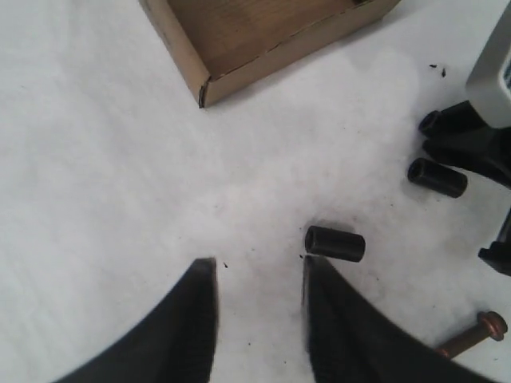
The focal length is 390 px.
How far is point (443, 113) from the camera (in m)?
0.266
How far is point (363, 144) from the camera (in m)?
0.273
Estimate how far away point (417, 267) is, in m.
0.271
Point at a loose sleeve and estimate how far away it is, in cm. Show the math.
Location: (334, 243)
Opposite edges: (305, 238), (365, 249)
Size in the image = sqrt((365 - 305)^2 + (249 - 238)^2) = 61 px
Actual size ≈ 3.9 cm
Depth = focal length * actual size / size in the image = 390 * 3.9 / 61 = 24.9 cm
